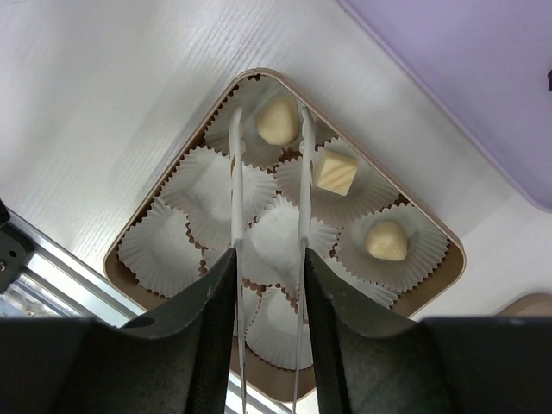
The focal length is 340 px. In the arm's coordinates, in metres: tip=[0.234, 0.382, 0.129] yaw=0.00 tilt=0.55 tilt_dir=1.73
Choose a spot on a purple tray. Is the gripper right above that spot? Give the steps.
Purple tray: pixel (478, 55)
Where the gripper would land: (283, 196)
Error right in the picture ≈ 0.125 m
Error up in the picture ≈ 0.092 m
Picture right, in the arm's axes = (cos(yaw), sin(yaw)) = (cos(0.00), sin(0.00)) = (1.000, 0.000)
Picture up, in the arm's axes = (-sin(yaw), cos(yaw)) = (0.000, 1.000)
Move = error right × picture right + error up × picture up = 0.125 × (1.000, 0.000) + 0.092 × (0.000, 1.000) = (0.125, 0.092) m
Goal = tip + move = (0.234, 0.382) + (0.125, 0.092) = (0.359, 0.474) m
Distance to move = √(0.125² + 0.092²) = 0.155 m
Lined up (within 0.02 m)? 0.155 ≥ 0.02, so no
